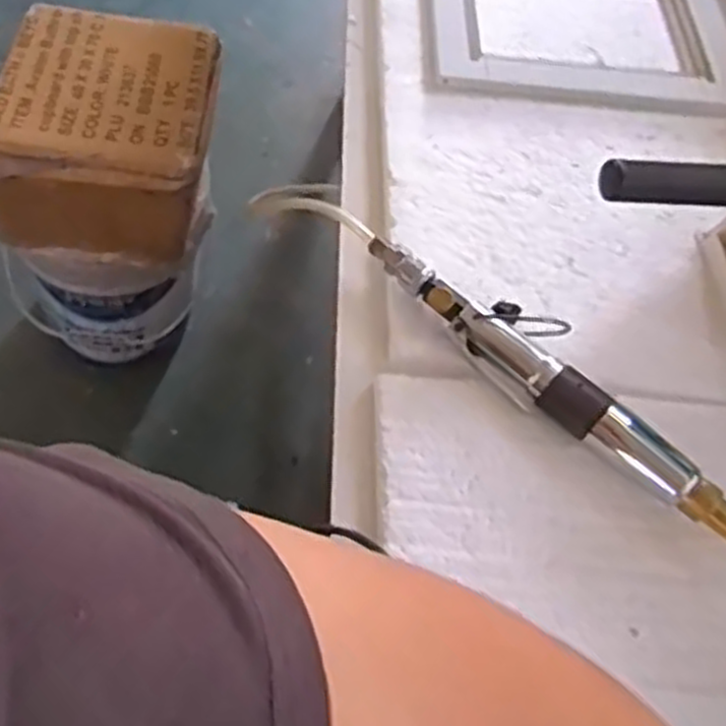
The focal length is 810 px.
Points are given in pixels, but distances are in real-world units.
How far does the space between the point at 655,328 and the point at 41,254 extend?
0.764 meters

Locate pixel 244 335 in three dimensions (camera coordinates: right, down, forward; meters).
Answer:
(-0.220, -0.055, 1.469)

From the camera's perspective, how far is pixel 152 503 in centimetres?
19.5

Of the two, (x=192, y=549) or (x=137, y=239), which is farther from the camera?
(x=137, y=239)

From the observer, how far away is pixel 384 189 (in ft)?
2.074

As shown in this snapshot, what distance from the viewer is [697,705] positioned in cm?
50.7

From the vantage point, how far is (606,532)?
549mm

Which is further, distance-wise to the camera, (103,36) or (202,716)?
(103,36)

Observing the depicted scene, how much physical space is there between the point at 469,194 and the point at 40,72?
61.8cm

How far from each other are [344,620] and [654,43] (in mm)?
693

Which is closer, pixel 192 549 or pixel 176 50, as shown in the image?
pixel 192 549

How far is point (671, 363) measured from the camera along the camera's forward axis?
605 millimetres

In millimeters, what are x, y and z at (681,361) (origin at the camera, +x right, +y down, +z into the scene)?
(205, -9, 608)

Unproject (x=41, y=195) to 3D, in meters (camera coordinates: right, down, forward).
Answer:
(-0.394, -0.202, 0.920)

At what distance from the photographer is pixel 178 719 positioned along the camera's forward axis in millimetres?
171

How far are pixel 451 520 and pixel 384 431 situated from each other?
0.063m

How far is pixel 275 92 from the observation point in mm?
1701

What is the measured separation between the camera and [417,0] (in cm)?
73.0

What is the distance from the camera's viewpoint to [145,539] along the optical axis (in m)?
0.184

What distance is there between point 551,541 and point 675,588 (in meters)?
0.070

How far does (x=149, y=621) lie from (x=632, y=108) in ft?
2.191

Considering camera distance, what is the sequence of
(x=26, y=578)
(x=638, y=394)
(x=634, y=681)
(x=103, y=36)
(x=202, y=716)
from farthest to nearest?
(x=103, y=36) → (x=638, y=394) → (x=634, y=681) → (x=202, y=716) → (x=26, y=578)

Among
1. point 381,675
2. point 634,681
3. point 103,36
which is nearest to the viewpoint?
point 381,675
